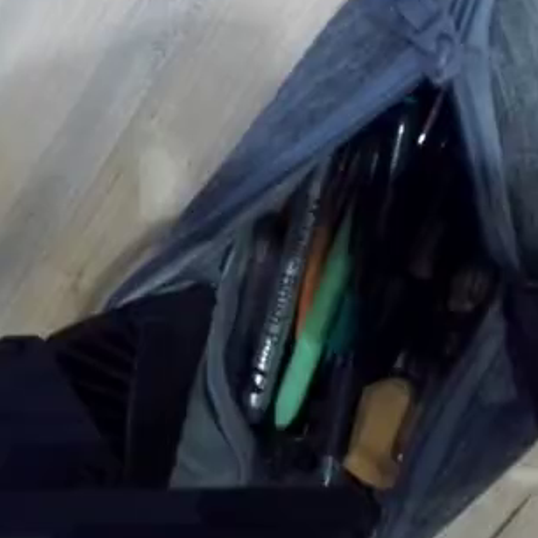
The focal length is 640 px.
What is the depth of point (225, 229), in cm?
20.2
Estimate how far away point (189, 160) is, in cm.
26.4
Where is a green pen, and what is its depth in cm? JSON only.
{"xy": [338, 262], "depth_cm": 22.8}
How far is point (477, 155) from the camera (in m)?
0.19
